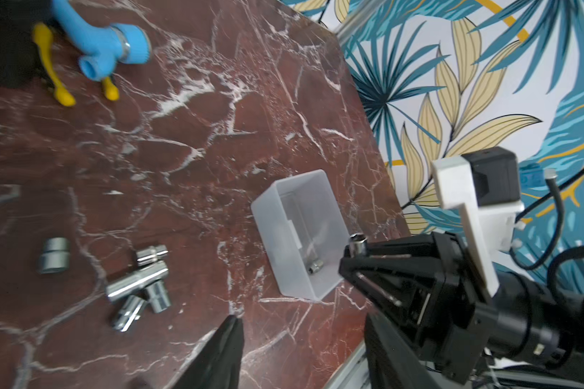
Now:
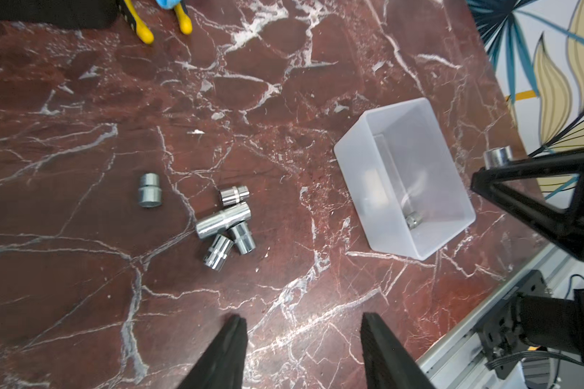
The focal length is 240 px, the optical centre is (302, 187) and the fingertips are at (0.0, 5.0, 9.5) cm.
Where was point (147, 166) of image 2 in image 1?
[52, 228]
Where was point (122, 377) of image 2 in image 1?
out of view
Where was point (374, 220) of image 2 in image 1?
[282, 268]
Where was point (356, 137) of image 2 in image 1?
[267, 199]
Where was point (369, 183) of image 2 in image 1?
[278, 237]
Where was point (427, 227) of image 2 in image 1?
[327, 271]
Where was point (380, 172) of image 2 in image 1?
[287, 228]
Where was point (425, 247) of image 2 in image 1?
[321, 290]
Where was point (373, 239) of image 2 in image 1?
[282, 285]
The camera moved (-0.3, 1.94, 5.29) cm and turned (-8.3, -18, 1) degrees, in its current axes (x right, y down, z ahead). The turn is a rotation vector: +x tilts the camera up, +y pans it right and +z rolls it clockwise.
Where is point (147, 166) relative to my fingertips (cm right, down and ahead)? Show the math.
Match in image 1: (52, 228)
Lens distortion: small
Without the rotation = (52, 228) rotated by (8.3, 18, -1) degrees = (176, 190)
Disparity in x = 176 - 147 = 29 px
Pixels from centre = 176 - 302 = -126 px
Depth = (focal length * move right - pixels from centre * move ahead) / disparity = (240 * (-0.3) - (-126) * 5.29) / 29 = (-72 - (-666.54)) / 29 = 594.54 / 29 = 20.5 cm
Right of the camera = (x - centre x) * depth / focal length = (147 - 302) * 20.5 / 240 = -13.2 cm
Down from the camera = (y - centre y) * depth / focal length = (166 - 187) * 20.5 / 240 = -1.8 cm
Offset = (right, down, depth) - fingertips = (-13.2, -1.8, 20.5) - (0.0, 5.0, 9.5) = (-13.2, -6.8, 11.0) cm
Is that point where the fingertips would close? no
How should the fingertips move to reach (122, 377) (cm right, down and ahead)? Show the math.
Match in image 1: out of view, so can't triangulate
Depth by eye ~ 17.4 cm
Right of the camera ~ -13.1 cm
Down from the camera ~ 12.9 cm
Offset = (right, down, depth) - fingertips = (-13.1, 12.9, 17.4) - (0.0, 5.0, 9.5) = (-13.1, 7.9, 7.9) cm
Is that point where the fingertips would close? no
